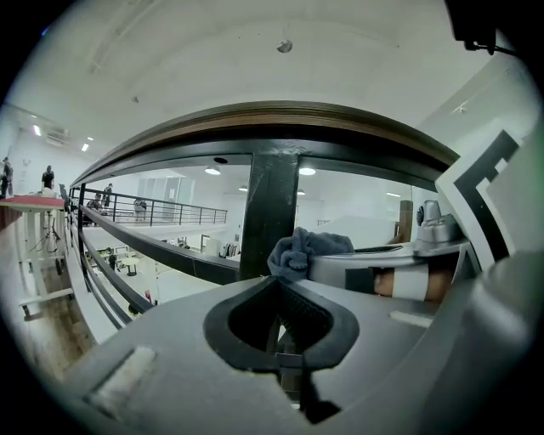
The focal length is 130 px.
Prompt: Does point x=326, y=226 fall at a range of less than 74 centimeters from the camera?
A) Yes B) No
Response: B) No

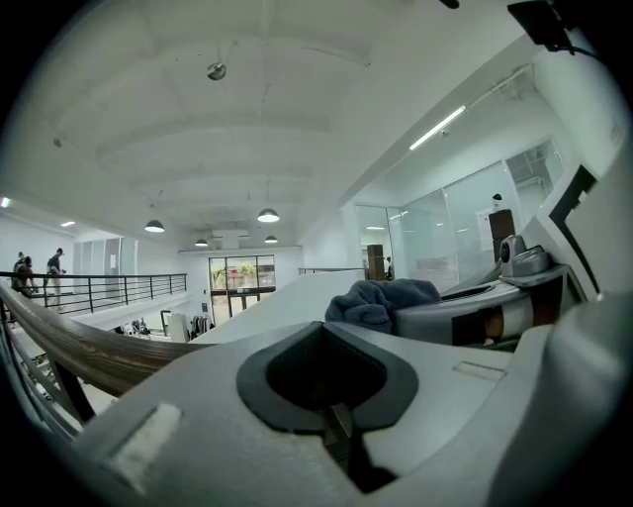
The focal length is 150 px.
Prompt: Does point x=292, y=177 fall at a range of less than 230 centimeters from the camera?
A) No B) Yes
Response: A) No

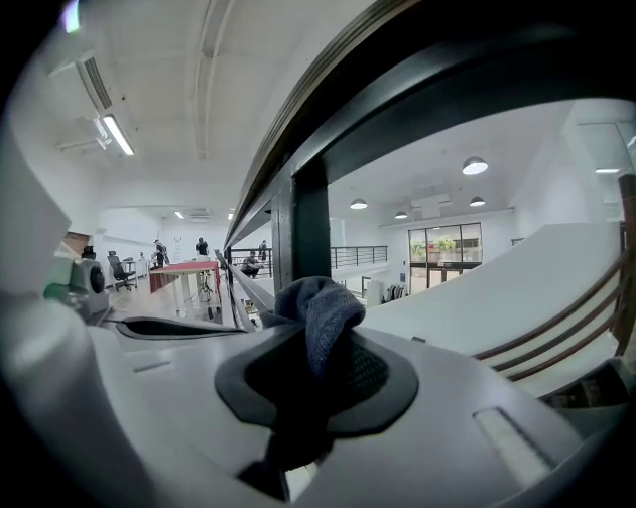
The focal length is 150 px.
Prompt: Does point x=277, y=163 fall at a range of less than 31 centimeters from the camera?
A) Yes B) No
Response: A) Yes

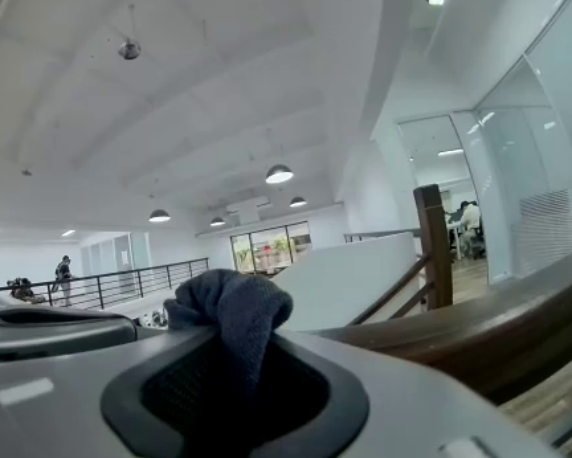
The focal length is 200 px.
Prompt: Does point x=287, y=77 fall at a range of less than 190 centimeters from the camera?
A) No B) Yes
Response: A) No

